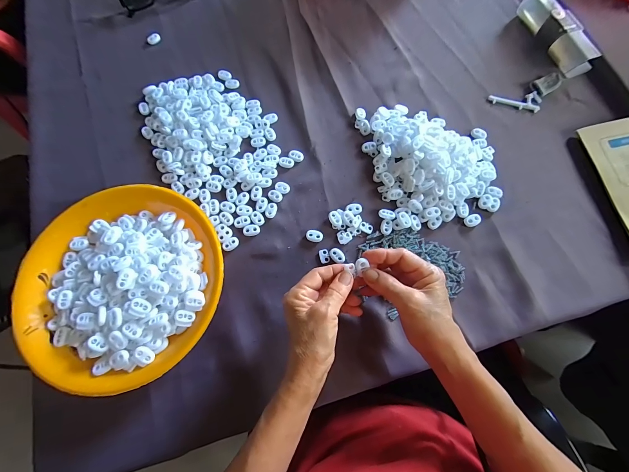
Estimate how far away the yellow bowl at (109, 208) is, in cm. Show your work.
Edge pixels: (11, 294), (221, 292)
Actual size ~ 25.6 cm
Size in pixels = sqrt((221 - 11)**2 + (294 - 292)**2) = 210 px
Focal length ~ 290 px
Depth = focal length * actual size / size in pixels = 290 * 25.6 / 210 = 35.4 cm
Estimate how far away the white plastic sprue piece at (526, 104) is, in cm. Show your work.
Edge pixels: (488, 96), (540, 107)
Actual size ~ 8.3 cm
Size in pixels = sqrt((540 - 488)**2 + (107 - 96)**2) = 53 px
Depth = focal length * actual size / size in pixels = 290 * 8.3 / 53 = 45.4 cm
